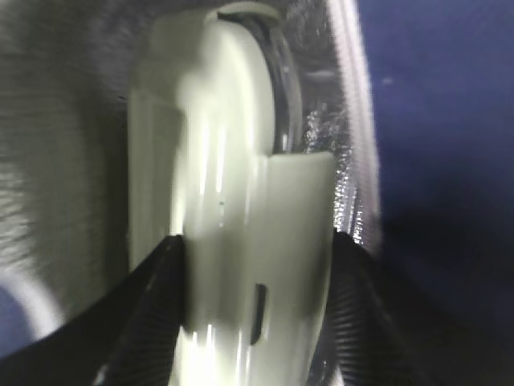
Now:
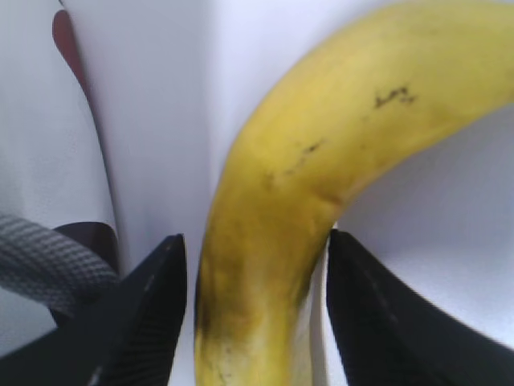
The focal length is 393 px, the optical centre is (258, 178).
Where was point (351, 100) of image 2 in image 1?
out of view
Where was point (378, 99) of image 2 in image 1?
out of view
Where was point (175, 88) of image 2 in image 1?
out of view
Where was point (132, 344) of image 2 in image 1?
on the gripper
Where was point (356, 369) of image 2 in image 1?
on the gripper
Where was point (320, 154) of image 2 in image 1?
out of view
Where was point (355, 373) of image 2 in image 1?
on the gripper
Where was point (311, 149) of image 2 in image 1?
out of view
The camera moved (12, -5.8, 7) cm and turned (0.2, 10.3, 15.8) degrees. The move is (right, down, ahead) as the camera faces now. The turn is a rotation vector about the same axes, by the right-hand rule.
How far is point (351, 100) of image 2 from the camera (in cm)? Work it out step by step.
In image 1: out of view, so can't triangulate
Depth by eye ≈ 8.9 cm
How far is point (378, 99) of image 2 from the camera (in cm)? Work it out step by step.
In image 1: out of view, so can't triangulate
Depth by eye ≈ 8.7 cm
